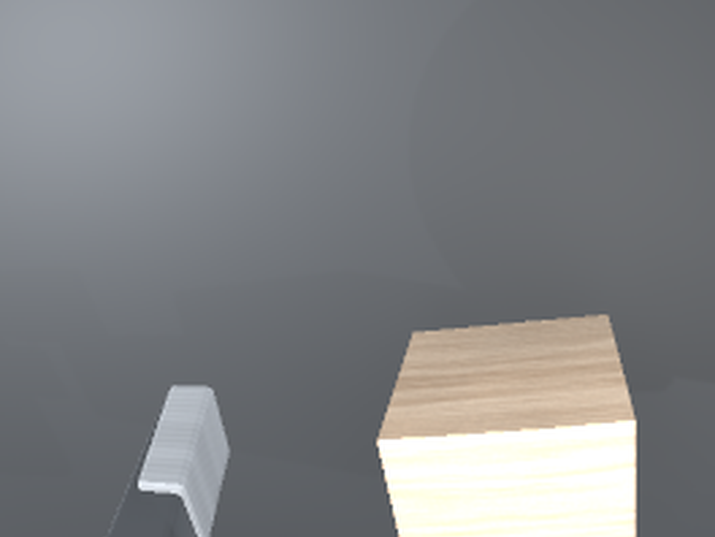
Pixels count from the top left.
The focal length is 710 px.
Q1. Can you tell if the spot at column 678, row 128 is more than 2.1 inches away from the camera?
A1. Yes.

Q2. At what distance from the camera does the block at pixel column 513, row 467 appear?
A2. 3.9 inches.

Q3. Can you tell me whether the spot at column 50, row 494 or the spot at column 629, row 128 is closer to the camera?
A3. The spot at column 629, row 128.

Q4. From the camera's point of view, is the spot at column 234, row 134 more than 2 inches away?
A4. Yes.

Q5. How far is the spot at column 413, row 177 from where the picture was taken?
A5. 5.0 inches.

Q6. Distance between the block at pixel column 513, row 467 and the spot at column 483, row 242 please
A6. 1.8 inches.

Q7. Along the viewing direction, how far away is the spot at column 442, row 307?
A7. 5.3 inches.

